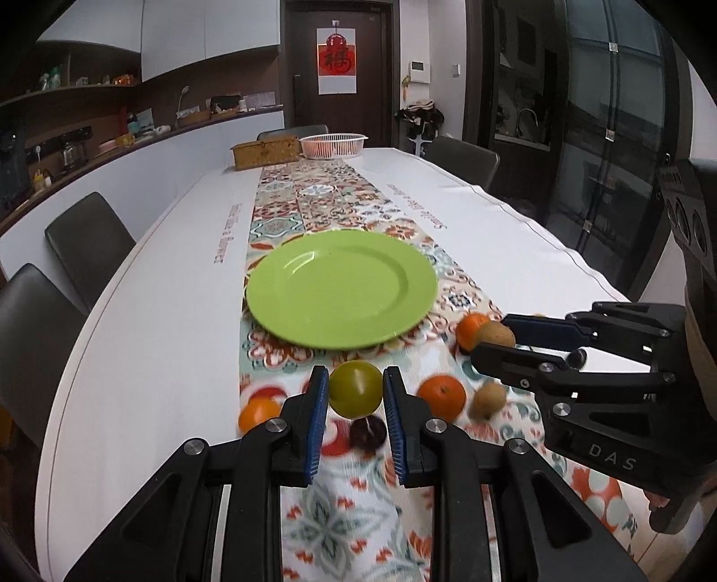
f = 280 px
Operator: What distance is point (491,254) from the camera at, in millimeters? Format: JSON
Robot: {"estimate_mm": 393}
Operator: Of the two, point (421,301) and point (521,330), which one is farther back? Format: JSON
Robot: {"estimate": "point (421,301)"}
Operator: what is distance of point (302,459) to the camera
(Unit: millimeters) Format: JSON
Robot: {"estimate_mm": 66}
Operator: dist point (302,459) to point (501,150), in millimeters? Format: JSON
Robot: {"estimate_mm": 2397}
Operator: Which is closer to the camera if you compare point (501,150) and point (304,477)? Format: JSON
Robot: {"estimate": "point (304,477)"}
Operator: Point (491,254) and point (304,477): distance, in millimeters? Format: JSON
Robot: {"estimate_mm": 421}
